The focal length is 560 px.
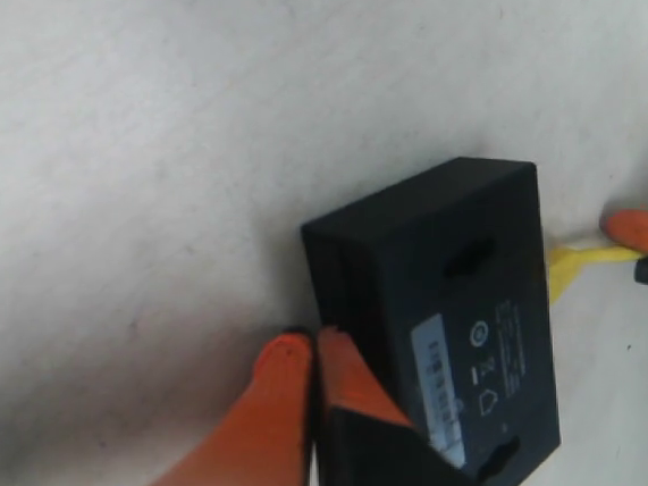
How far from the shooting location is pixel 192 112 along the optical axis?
0.351ft

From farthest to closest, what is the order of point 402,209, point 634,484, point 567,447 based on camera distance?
1. point 634,484
2. point 567,447
3. point 402,209

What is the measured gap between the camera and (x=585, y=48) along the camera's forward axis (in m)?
0.190

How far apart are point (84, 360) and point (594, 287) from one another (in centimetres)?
18.7

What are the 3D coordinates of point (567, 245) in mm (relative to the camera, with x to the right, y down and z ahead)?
(87, 1, 202)

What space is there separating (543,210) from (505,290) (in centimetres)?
6.9

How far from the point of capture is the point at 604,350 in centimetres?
23.2

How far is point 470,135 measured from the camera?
0.525 feet

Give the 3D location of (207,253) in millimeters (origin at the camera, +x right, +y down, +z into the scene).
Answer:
(-24, 2, 114)

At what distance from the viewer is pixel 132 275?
105 mm

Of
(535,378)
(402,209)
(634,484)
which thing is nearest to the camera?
(402,209)

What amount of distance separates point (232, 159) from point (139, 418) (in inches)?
2.14

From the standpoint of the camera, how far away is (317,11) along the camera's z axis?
0.121 m

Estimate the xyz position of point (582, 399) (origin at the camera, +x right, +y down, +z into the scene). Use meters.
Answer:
(0.101, 0.061, 0.226)

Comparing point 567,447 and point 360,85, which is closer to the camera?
point 360,85

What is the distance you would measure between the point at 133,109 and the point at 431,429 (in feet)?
0.295

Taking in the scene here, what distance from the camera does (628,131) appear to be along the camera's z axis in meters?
0.217

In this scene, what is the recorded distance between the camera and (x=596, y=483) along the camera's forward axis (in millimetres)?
245

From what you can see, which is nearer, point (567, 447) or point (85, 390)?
point (85, 390)

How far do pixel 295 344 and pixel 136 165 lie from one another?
0.146 feet

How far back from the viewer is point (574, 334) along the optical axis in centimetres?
21.4

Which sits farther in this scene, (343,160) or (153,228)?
(343,160)
